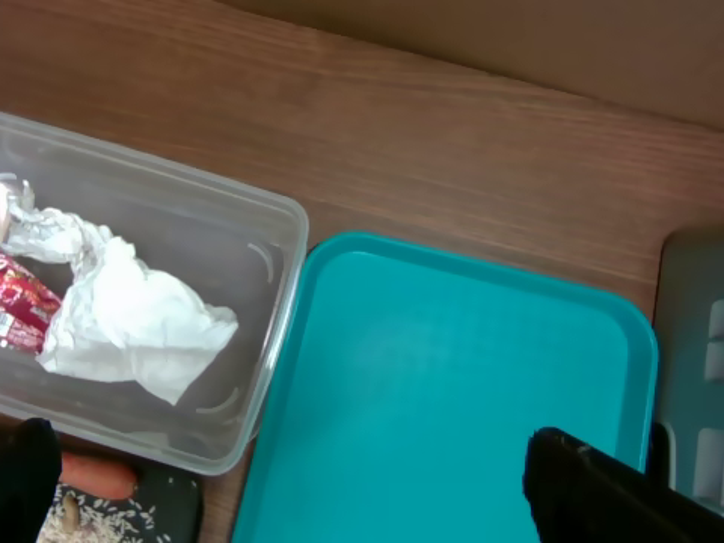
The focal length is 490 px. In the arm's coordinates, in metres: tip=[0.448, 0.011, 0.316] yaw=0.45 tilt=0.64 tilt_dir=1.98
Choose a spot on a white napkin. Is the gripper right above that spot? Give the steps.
White napkin: pixel (136, 331)
Going straight down, the gripper lands at: (278, 383)
Gap right in the picture ≈ -0.110 m
Gap up in the picture ≈ 0.039 m
Picture right, in the arm's axes = (cos(yaw), sin(yaw)) = (cos(0.45), sin(0.45)) = (0.900, 0.435)
Picture up, in the arm's axes = (-sin(yaw), cos(yaw)) = (-0.435, 0.900)
Move = gap right × picture right + gap up × picture up = -0.110 × (0.900, 0.435) + 0.039 × (-0.435, 0.900) = (-0.116, -0.013) m
Target = tip + move = (0.448, 0.011) + (-0.116, -0.013) = (0.332, -0.002) m
Length of the move = √((-0.116)² + (-0.013)²) = 0.117 m
Lined up (within 0.02 m)? 0.117 ≥ 0.02, so no
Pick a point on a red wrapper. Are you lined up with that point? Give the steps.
Red wrapper: pixel (9, 303)
Going straight down, the gripper lands at: (278, 383)
Gap right in the picture ≈ -0.211 m
Gap up in the picture ≈ 0.057 m
Picture right, in the arm's axes = (cos(yaw), sin(yaw)) = (cos(0.45), sin(0.45)) = (0.900, 0.435)
Picture up, in the arm's axes = (-sin(yaw), cos(yaw)) = (-0.435, 0.900)
Move = gap right × picture right + gap up × picture up = -0.211 × (0.900, 0.435) + 0.057 × (-0.435, 0.900) = (-0.215, -0.040) m
Target = tip + move = (0.448, 0.011) + (-0.215, -0.040) = (0.233, -0.029) m
Length of the move = √((-0.215)² + (-0.040)²) = 0.219 m
Lined up (within 0.02 m)? 0.219 ≥ 0.02, so no
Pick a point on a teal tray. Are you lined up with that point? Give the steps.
Teal tray: pixel (454, 352)
Going straight down, the gripper lands at: (278, 383)
Gap right in the picture ≈ 0.148 m
Gap up in the picture ≈ 0.026 m
Picture right, in the arm's axes = (cos(yaw), sin(yaw)) = (cos(0.45), sin(0.45)) = (0.900, 0.435)
Picture up, in the arm's axes = (-sin(yaw), cos(yaw)) = (-0.435, 0.900)
Move = gap right × picture right + gap up × picture up = 0.148 × (0.900, 0.435) + 0.026 × (-0.435, 0.900) = (0.122, 0.088) m
Target = tip + move = (0.448, 0.011) + (0.122, 0.088) = (0.570, 0.099) m
Length of the move = √(0.122² + 0.088²) = 0.150 m
Lined up (within 0.02 m)? 0.150 ≥ 0.02, so no
